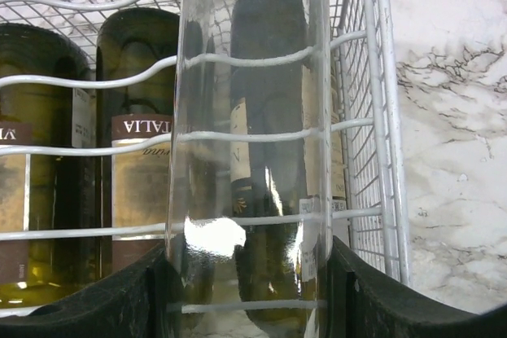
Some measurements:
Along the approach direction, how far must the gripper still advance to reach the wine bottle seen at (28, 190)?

About 62 millimeters.

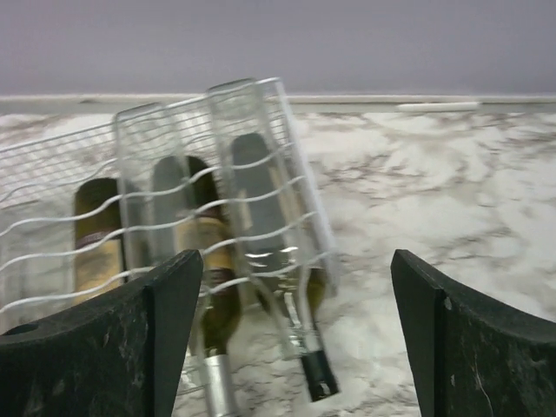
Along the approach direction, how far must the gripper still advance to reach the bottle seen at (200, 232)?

About 130 millimeters.

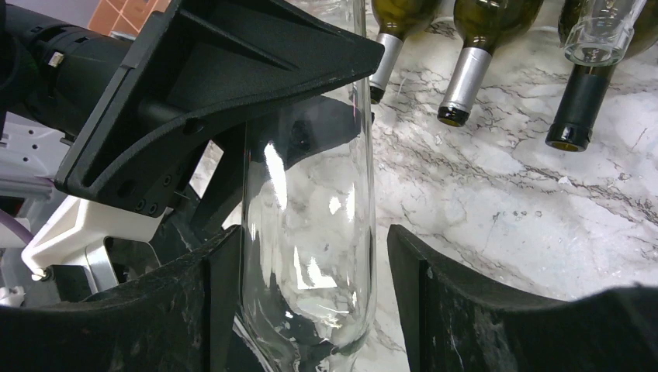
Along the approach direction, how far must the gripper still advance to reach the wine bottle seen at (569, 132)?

About 120 millimeters.

